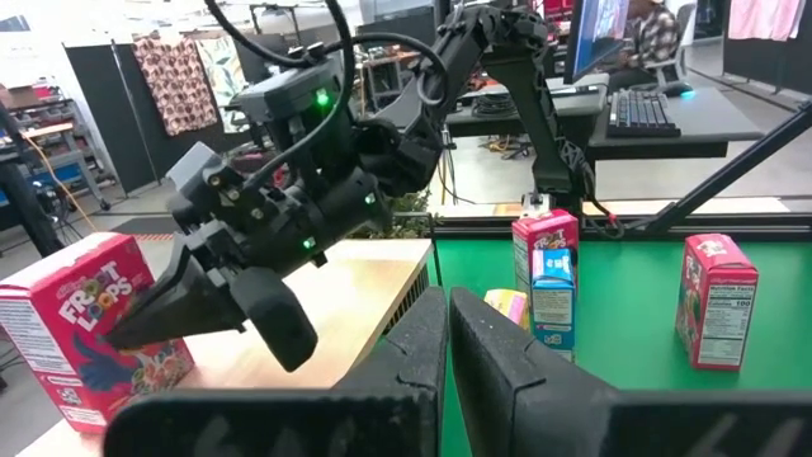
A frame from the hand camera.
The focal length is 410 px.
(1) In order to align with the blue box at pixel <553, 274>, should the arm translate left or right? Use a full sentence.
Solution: From the hand's current position, the blue box at pixel <553, 274> is to the right.
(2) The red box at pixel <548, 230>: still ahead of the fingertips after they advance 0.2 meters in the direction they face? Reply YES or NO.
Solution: YES
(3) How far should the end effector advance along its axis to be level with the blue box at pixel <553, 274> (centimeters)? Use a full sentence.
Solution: The approach-axis offset between the TCP and the blue box at pixel <553, 274> is 27.6 centimeters.
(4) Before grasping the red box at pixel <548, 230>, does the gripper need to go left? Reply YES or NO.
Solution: NO
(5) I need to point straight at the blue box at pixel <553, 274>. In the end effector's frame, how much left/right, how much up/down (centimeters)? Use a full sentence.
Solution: It's 13.3 centimeters to the right and 12.5 centimeters down in the gripper's frame.
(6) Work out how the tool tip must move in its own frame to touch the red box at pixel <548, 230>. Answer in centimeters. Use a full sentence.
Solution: It's 16.3 centimeters to the right, 11.8 centimeters down and 39.1 centimeters forward.
